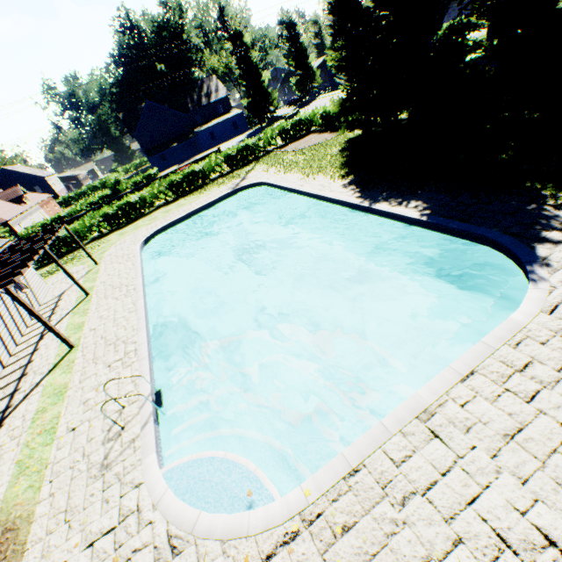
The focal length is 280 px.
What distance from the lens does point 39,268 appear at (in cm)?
2394

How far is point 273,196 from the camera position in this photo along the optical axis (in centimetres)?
2055

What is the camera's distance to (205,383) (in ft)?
30.9

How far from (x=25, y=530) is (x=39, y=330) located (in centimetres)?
1031

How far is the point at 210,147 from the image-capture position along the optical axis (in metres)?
55.2

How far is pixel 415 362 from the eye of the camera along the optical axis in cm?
768

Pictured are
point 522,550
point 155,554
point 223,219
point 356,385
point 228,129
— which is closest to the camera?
point 522,550

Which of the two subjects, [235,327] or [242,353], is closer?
[242,353]

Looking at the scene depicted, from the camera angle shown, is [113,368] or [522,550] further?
[113,368]

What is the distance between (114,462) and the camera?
6.11 meters

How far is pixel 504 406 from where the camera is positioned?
4.42m

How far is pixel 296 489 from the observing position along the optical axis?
4.48 m

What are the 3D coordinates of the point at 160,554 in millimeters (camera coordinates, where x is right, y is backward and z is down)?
(-1918, -4465, 4346)

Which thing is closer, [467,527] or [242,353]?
[467,527]

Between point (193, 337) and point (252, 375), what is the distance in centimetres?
488

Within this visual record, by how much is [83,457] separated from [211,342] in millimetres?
5855

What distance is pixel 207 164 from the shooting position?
89.4 ft

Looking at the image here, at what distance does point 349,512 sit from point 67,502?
5.75 meters

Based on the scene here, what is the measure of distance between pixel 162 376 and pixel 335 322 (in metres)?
6.08

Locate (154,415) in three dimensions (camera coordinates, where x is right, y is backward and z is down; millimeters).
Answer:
(-3133, -6938, 3328)

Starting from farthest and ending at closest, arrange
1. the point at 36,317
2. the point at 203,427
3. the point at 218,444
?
the point at 36,317
the point at 203,427
the point at 218,444

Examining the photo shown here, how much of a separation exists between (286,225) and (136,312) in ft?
39.0

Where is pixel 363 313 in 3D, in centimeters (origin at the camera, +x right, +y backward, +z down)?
(294, -996, 114)
